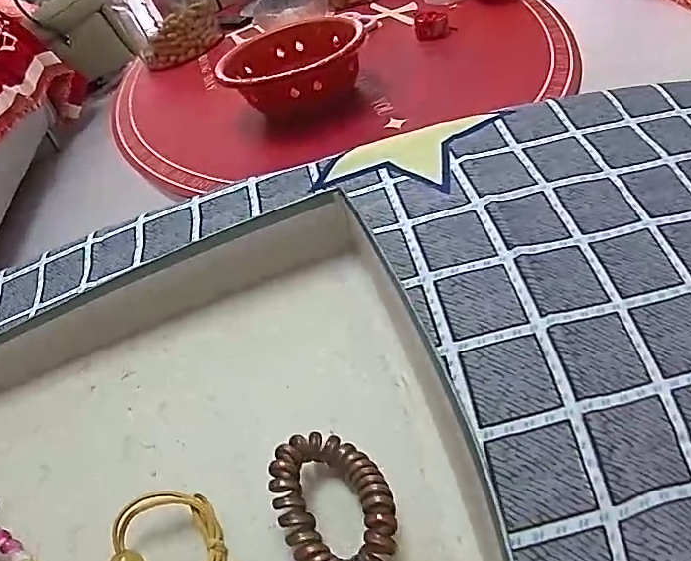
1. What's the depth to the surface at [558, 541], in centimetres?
Somewhere near 17.8 cm.
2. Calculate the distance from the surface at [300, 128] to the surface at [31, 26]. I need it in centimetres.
I'd say 180.3 cm.
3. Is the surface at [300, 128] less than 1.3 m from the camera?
Yes
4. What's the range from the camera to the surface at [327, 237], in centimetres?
About 29.7 cm from the camera.
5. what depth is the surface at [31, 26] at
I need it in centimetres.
Maybe 191.6 cm.
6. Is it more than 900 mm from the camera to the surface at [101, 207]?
Yes
